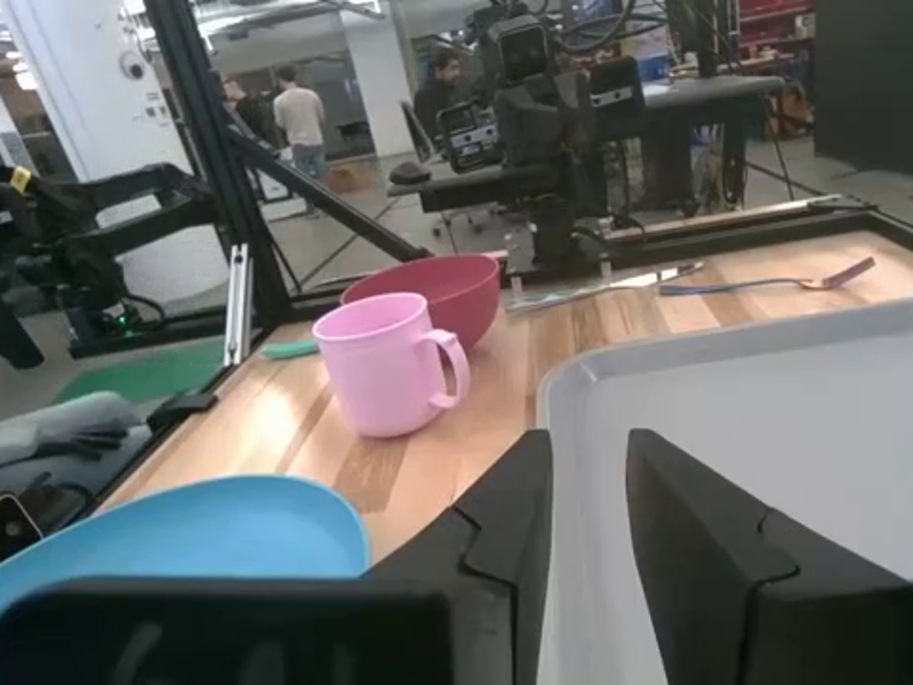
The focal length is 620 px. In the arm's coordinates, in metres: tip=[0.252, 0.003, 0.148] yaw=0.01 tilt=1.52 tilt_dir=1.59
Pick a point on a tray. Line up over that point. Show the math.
Tray: at (870, 419)
Spot straight below the gripper: below the image
Offset right in the image ≈ 0.181 m
Offset up in the image ≈ 0.241 m
Image right, in the arm's axes = (cos(yaw), sin(yaw)) = (cos(0.01), sin(0.01)) = (1.000, 0.010)
Image up, in the arm's axes = (-sin(yaw), cos(yaw)) = (-0.010, 1.000)
Move = offset right · image right + offset up · image up = 0.181 · (1.000, 0.010) + 0.241 · (-0.010, 1.000) = (0.179, 0.243) m
Target = tip + move = (0.252, 0.003) + (0.179, 0.243) = (0.431, 0.246) m
Length of the move = √(0.179² + 0.243²) = 0.302 m
Lined up already (within 0.02 m)? 0.302 ≥ 0.02, so no
